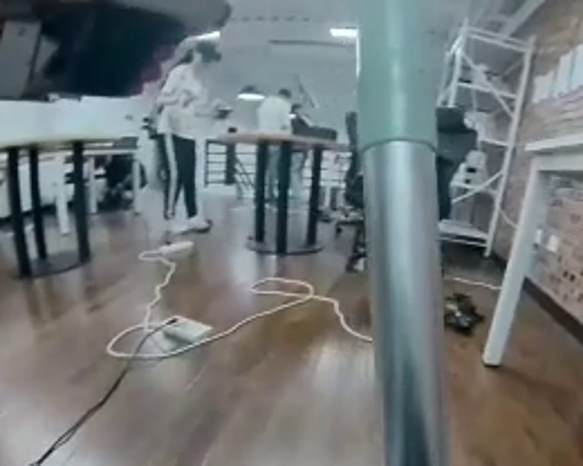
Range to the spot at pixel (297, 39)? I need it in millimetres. About 5778 millimetres.
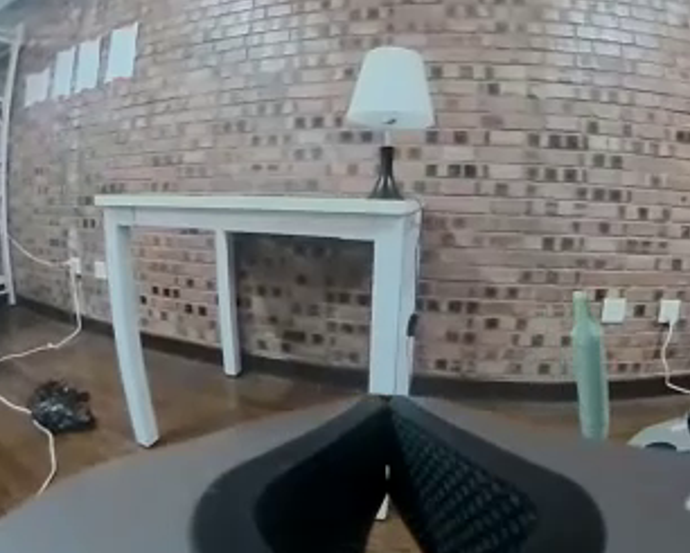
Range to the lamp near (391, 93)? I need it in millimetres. About 678 millimetres.
